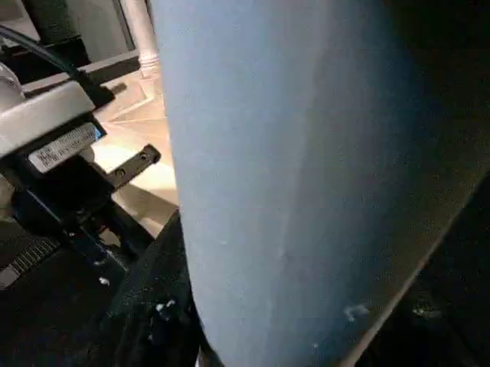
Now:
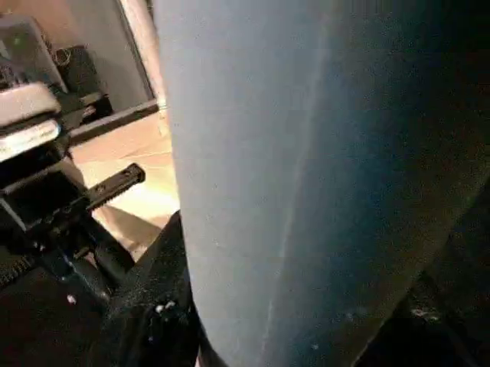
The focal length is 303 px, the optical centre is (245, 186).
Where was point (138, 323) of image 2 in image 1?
on the gripper
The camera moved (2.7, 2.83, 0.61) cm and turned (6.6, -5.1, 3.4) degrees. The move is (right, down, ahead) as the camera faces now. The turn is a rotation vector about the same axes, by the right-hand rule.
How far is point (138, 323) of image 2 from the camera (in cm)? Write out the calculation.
Match in image 1: it moves with the camera, so can't triangulate
Depth by eye ≈ 6.5 cm
